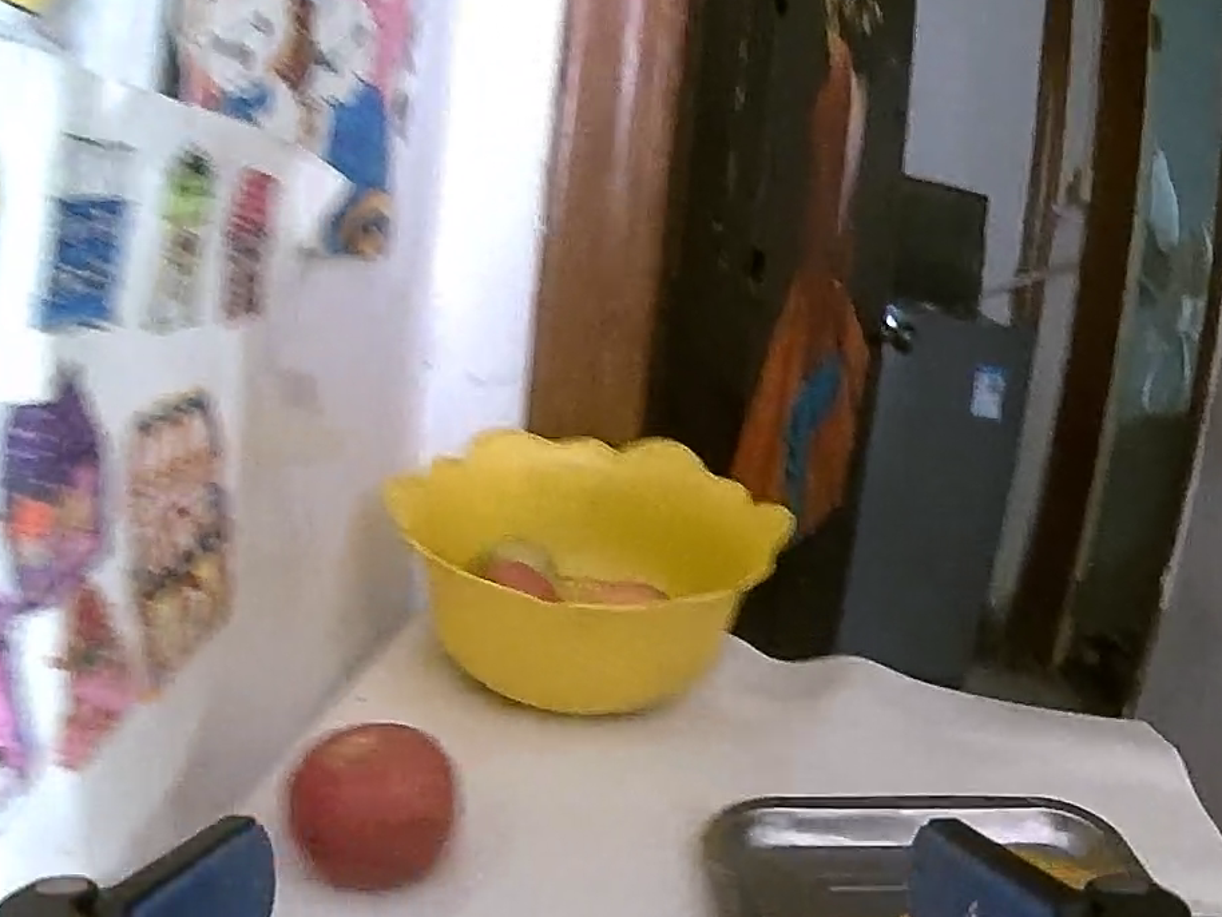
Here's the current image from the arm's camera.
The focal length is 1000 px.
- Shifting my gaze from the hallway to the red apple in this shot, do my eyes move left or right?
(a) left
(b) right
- a
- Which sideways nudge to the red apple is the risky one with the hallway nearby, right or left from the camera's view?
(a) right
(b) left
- a
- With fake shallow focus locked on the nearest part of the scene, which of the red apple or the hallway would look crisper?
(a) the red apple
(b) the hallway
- a
